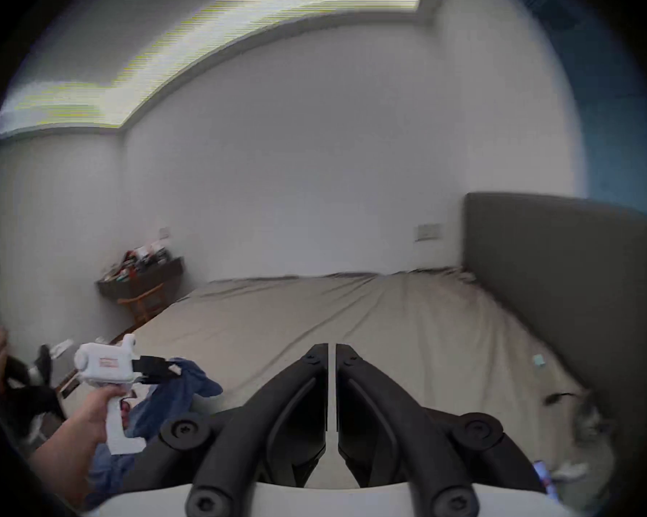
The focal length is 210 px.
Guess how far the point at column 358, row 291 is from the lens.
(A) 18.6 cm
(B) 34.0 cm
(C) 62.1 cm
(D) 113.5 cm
(D) 113.5 cm

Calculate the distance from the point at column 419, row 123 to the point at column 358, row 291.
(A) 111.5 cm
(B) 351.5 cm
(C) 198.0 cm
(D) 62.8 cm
(A) 111.5 cm

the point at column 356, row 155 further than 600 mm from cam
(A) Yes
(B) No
(A) Yes

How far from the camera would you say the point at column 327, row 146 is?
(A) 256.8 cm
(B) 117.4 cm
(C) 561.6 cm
(B) 117.4 cm

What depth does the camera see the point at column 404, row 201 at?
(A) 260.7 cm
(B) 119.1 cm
(B) 119.1 cm

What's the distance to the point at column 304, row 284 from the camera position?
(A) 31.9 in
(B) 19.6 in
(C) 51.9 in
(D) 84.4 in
(C) 51.9 in

